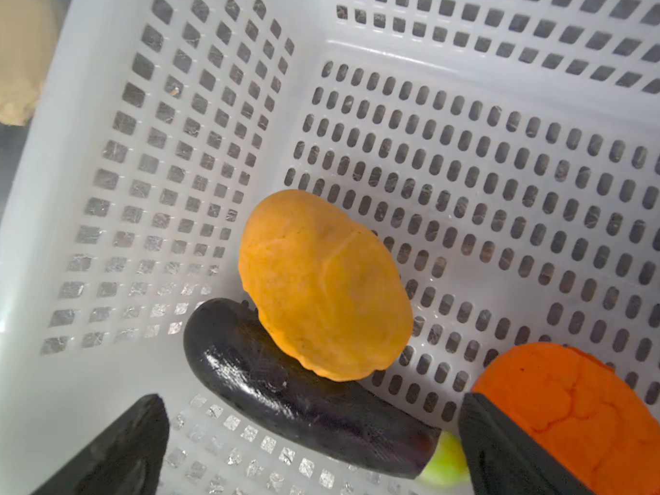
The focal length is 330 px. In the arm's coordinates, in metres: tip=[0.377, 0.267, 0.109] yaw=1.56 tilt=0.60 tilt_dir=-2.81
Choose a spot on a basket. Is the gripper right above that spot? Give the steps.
Basket: at (509, 156)
Spot straight below the gripper: (330, 373)
Offset right in the image ~ 0.087 m
Offset up in the image ~ 0.094 m
Image right, in the arm's axes = (cos(yaw), sin(yaw)) = (cos(1.56), sin(1.56)) = (0.011, 1.000)
Image up, in the arm's axes = (-sin(yaw), cos(yaw)) = (-1.000, 0.011)
Move = offset right * image right + offset up * image up = 0.087 * (0.011, 1.000) + 0.094 * (-1.000, 0.011) = (-0.093, 0.088) m
New position = tip + move = (0.377, 0.267) + (-0.093, 0.088) = (0.284, 0.355) m
Distance to move = sqrt((-0.093)**2 + 0.088**2) = 0.128 m
Lined up (within 0.02 m)? 0.128 >= 0.02, so no
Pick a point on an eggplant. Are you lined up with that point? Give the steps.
Eggplant: at (288, 392)
Spot straight below the gripper: (330, 373)
Offset right in the image ~ -0.022 m
Offset up in the image ~ -0.013 m
Image right, in the arm's axes = (cos(yaw), sin(yaw)) = (cos(1.56), sin(1.56)) = (0.011, 1.000)
Image up, in the arm's axes = (-sin(yaw), cos(yaw)) = (-1.000, 0.011)
Move = offset right * image right + offset up * image up = -0.022 * (0.011, 1.000) + (-0.013) * (-1.000, 0.011) = (0.013, -0.022) m
New position = tip + move = (0.377, 0.267) + (0.013, -0.022) = (0.390, 0.245) m
Distance to move = sqrt(0.013**2 + (-0.022)**2) = 0.026 m
Lined up (within 0.02 m)? 0.026 >= 0.02, so no
